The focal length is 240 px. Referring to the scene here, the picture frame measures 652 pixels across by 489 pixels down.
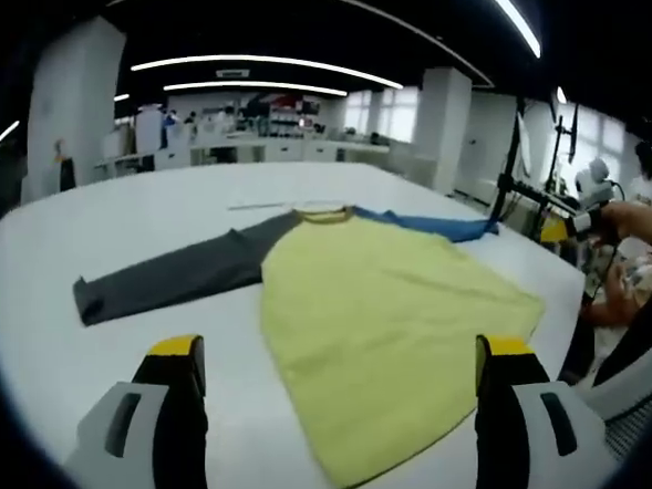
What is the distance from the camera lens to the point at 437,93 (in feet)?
11.220

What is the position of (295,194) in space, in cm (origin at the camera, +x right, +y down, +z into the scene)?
(-8.1, -13.0, 59.6)

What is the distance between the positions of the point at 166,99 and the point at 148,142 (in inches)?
181.38

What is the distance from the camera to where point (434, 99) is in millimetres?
3530

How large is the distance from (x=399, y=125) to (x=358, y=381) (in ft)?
18.235

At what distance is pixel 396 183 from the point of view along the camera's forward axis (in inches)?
34.19

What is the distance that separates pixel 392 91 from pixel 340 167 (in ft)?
16.987

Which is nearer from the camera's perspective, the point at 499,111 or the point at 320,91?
the point at 499,111

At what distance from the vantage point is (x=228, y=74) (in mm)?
4513

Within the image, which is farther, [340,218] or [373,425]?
[340,218]

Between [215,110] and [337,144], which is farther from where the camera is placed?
[215,110]

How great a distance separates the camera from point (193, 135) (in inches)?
73.41

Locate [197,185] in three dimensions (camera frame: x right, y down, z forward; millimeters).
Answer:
(-393, -177, 625)

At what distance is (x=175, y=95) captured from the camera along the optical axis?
4282 mm

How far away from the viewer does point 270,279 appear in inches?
10.56

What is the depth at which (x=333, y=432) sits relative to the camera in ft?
0.405

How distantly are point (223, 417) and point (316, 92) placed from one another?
661.8 centimetres

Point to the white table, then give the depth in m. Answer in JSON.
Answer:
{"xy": [142, 217], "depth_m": 0.393}
